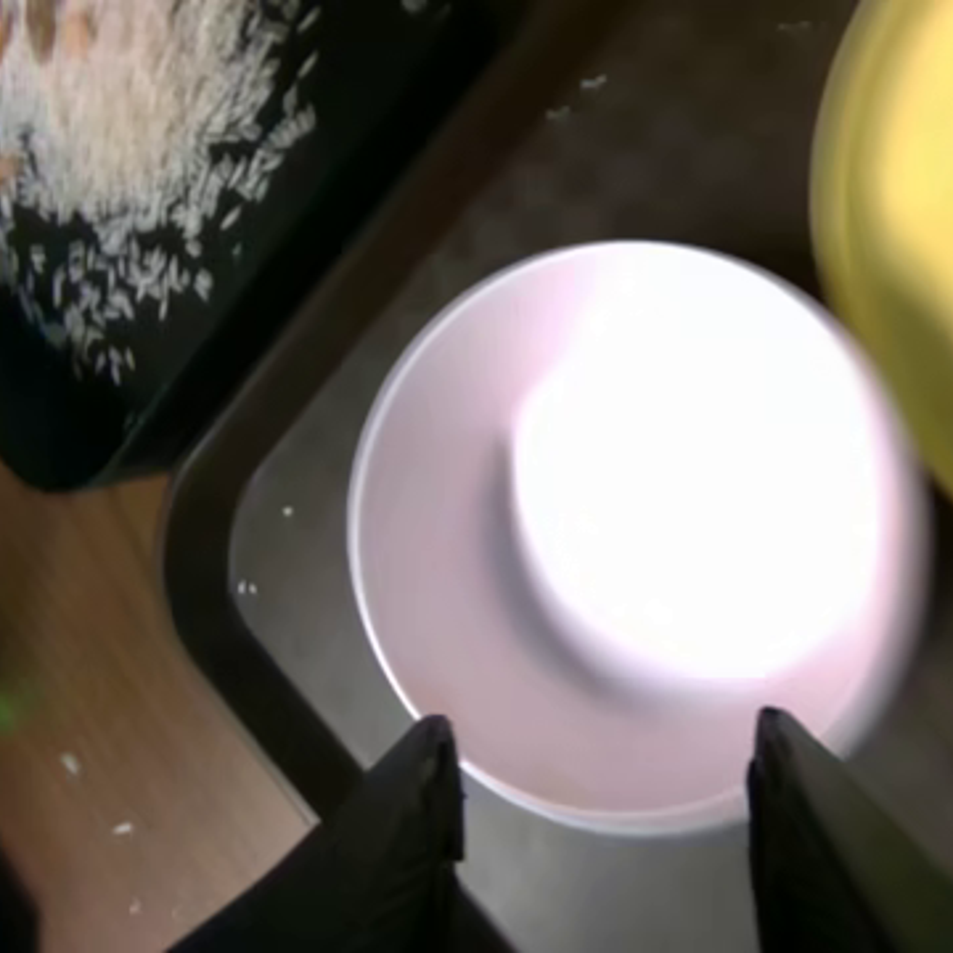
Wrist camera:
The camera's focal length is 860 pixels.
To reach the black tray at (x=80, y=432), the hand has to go left.
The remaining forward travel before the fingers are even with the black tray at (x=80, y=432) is 17.5 cm.
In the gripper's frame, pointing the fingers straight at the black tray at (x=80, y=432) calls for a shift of 16.0 cm left and 2.8 cm down.
